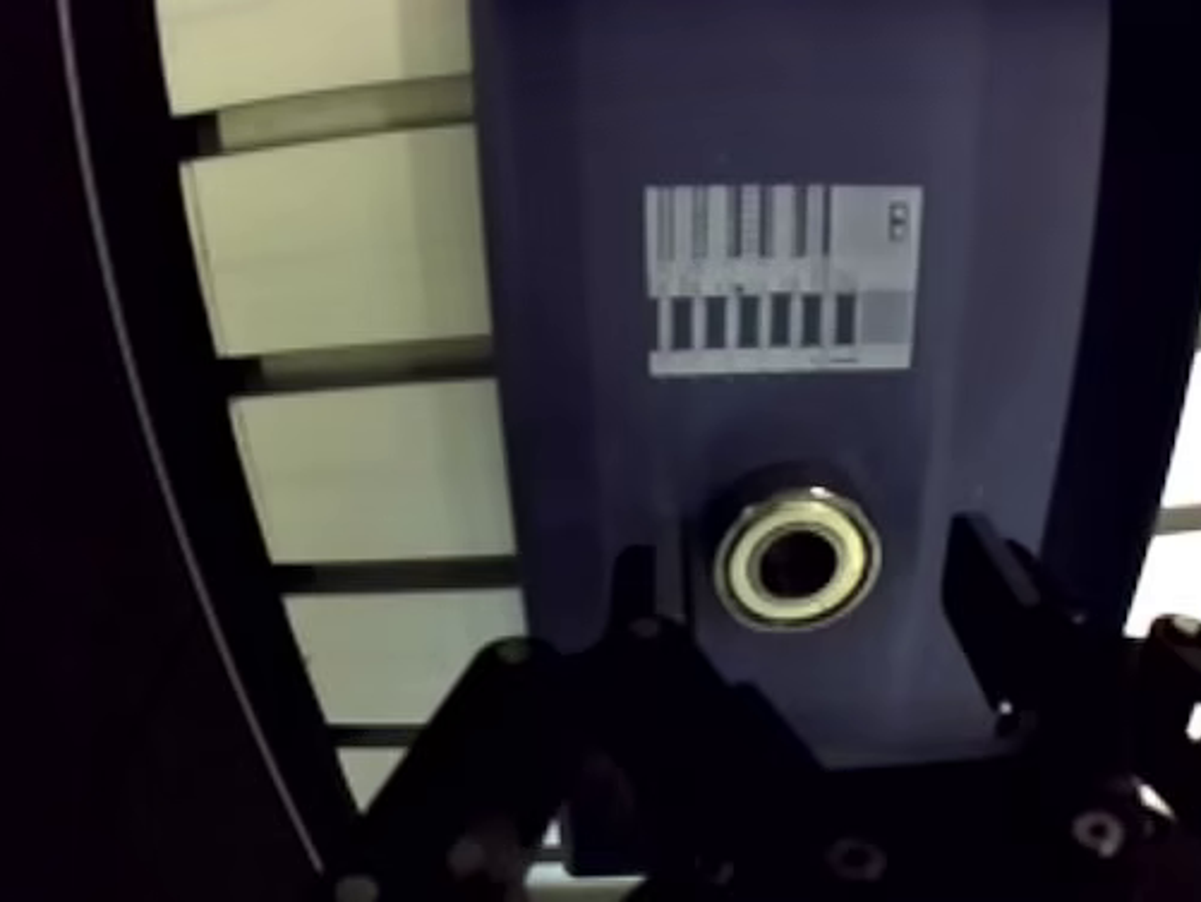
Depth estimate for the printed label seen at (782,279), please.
Around 163mm.
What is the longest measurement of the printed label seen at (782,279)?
50mm or so.
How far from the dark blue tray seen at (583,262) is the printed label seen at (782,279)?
About 36mm, straight-line.
